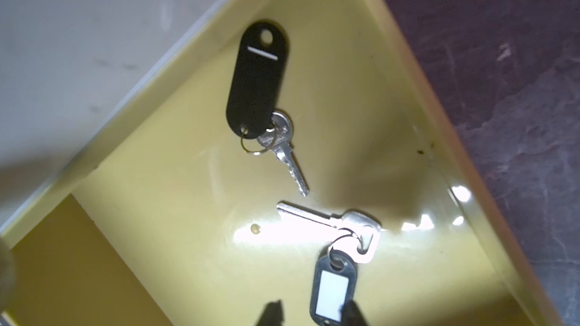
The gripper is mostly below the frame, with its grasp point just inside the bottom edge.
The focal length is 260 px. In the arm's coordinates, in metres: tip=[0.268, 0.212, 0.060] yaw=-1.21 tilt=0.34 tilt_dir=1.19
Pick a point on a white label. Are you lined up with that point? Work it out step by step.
White label: pixel (334, 284)
Spot straight below the gripper: (332, 246)
Offset right in the image ≈ 0.003 m
Offset up in the image ≈ -0.021 m
Image right, in the arm's axes = (cos(yaw), sin(yaw)) = (cos(-1.21), sin(-1.21)) = (0.353, -0.936)
Image up, in the arm's axes = (-sin(yaw), cos(yaw)) = (0.936, 0.353)
Move = offset right · image right + offset up · image up = 0.003 · (0.353, -0.936) + (-0.021) · (0.936, 0.353) = (-0.019, -0.010) m
New position = tip + move = (0.268, 0.212) + (-0.019, -0.010) = (0.249, 0.202) m
Distance to move = √((-0.019)² + (-0.010)²) = 0.021 m
Lined up (within 0.02 m)? 0.021 ≥ 0.02, so no
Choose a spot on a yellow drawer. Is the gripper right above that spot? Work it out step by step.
Yellow drawer: pixel (158, 257)
Spot straight below the gripper: (332, 246)
Offset right in the image ≈ -0.110 m
Offset up in the image ≈ -0.019 m
Image right, in the arm's axes = (cos(yaw), sin(yaw)) = (cos(-1.21), sin(-1.21)) = (0.353, -0.936)
Image up, in the arm's axes = (-sin(yaw), cos(yaw)) = (0.936, 0.353)
Move = offset right · image right + offset up · image up = -0.110 · (0.353, -0.936) + (-0.019) · (0.936, 0.353) = (-0.057, 0.096) m
New position = tip + move = (0.268, 0.212) + (-0.057, 0.096) = (0.211, 0.308) m
Distance to move = √((-0.057)² + 0.096²) = 0.112 m
Lined up (within 0.02 m)? 0.112 ≥ 0.02, so no
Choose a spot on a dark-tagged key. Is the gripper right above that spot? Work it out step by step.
Dark-tagged key: pixel (264, 49)
Spot straight below the gripper: (332, 246)
Offset right in the image ≈ -0.030 m
Offset up in the image ≈ 0.093 m
Image right, in the arm's axes = (cos(yaw), sin(yaw)) = (cos(-1.21), sin(-1.21)) = (0.353, -0.936)
Image up, in the arm's axes = (-sin(yaw), cos(yaw)) = (0.936, 0.353)
Move = offset right · image right + offset up · image up = -0.030 · (0.353, -0.936) + 0.093 · (0.936, 0.353) = (0.076, 0.061) m
New position = tip + move = (0.268, 0.212) + (0.076, 0.061) = (0.344, 0.273) m
Distance to move = √(0.076² + 0.061²) = 0.097 m
Lined up (within 0.02 m)? 0.097 ≥ 0.02, so no
